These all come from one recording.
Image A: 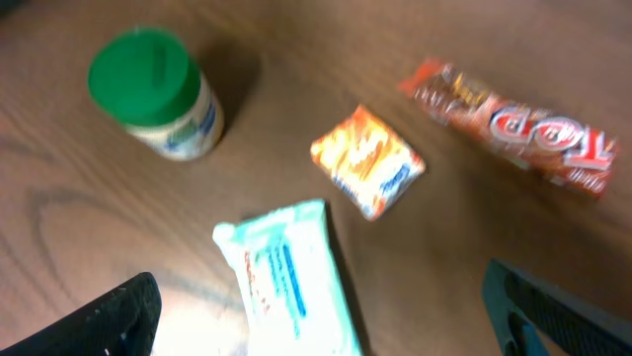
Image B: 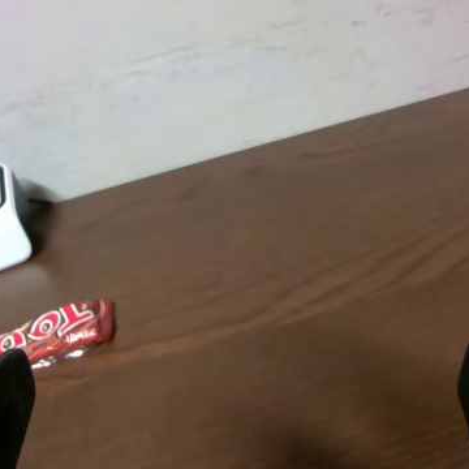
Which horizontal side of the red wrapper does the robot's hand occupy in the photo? right
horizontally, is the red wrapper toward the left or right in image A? right
